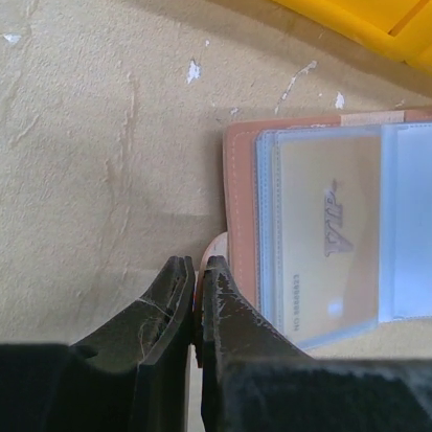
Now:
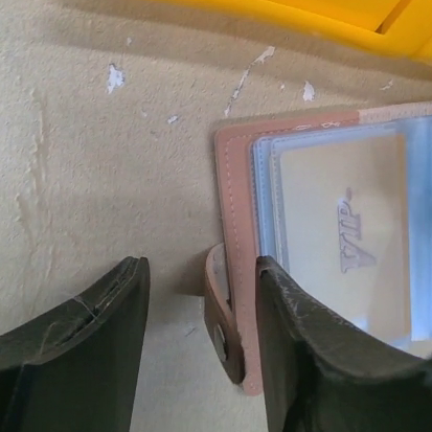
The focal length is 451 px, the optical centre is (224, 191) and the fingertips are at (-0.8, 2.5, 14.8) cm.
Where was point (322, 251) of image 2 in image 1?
[310, 236]
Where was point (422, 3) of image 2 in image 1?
[426, 15]
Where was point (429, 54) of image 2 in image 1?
[425, 60]
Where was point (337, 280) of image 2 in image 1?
[320, 263]
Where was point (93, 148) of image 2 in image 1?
[171, 126]
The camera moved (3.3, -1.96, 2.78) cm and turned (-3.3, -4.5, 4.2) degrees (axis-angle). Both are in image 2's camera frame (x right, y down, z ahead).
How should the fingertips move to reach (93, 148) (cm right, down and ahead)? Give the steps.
Match in image 1: (171, 126)
Lens distortion: small
With the camera's turn undone = (171, 126) rotated by (3.3, 4.5, -4.2) degrees = (201, 103)
Parallax in x = 201 - 93 = 108 px
Pixels from centre = 201 - 224 = -23 px
Depth = (focal length * move right - pixels from centre * move ahead) / parallax = (451 * 3.3 - (-23) * 2.78) / 108 = (1488.3 - (-63.94)) / 108 = 1552.24 / 108 = 14.4 cm
Right of the camera = (x - centre x) * depth / focal length = (93 - 224) * 14.4 / 451 = -4.2 cm
Down from the camera = (y - centre y) * depth / focal length = (148 - 191) * 14.4 / 451 = -1.4 cm
From the fingertips = (right, down, depth) - fingertips = (-4.2, -1.4, 14.4) - (-0.8, 2.5, 14.8) = (-3.4, -3.9, -0.4) cm
If I closed now, would that point be between the fingertips? no
